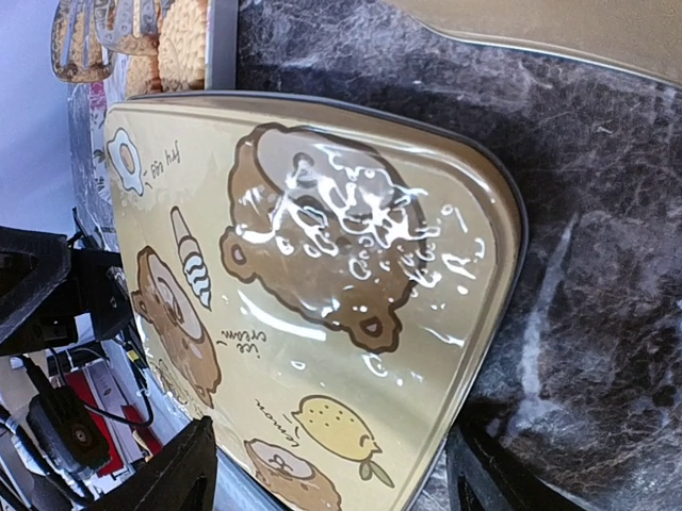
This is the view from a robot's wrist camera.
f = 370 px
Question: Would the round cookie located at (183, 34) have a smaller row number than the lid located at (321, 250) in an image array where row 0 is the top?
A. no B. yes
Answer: B. yes

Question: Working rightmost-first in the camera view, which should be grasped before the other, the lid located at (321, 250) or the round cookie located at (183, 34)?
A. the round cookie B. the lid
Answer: B. the lid

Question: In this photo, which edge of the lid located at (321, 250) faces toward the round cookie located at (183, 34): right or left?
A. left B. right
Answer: A. left

